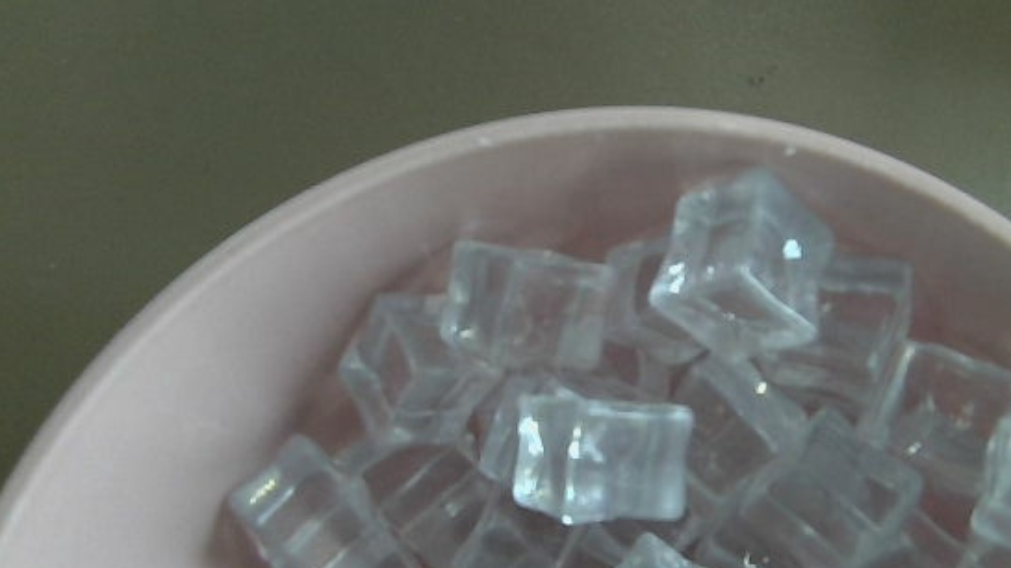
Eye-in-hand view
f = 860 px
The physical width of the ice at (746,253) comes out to 1.0 inches.
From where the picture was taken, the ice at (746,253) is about 5.5 inches away.
